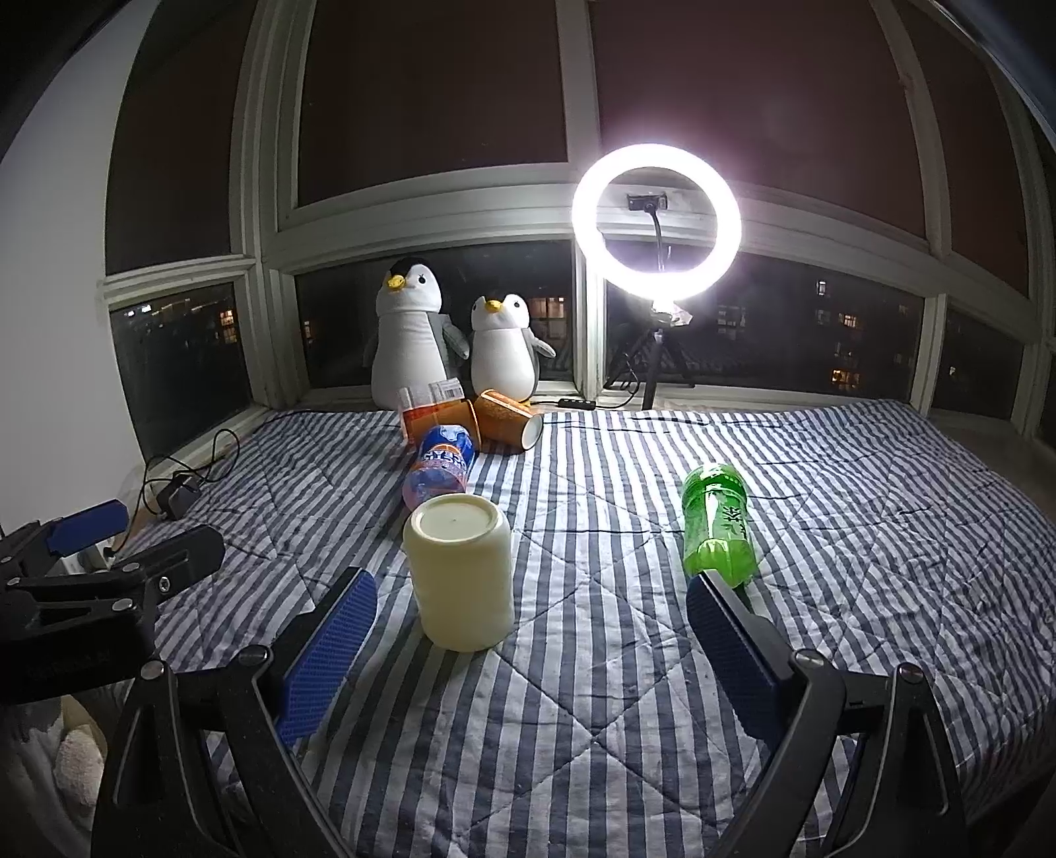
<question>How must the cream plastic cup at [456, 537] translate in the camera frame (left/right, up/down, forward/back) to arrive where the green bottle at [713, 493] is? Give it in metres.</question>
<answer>right: 0.209 meters; up: 0.017 meters; forward: 0.094 meters</answer>
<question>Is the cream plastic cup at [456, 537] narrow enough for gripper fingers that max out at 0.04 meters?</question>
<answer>no</answer>
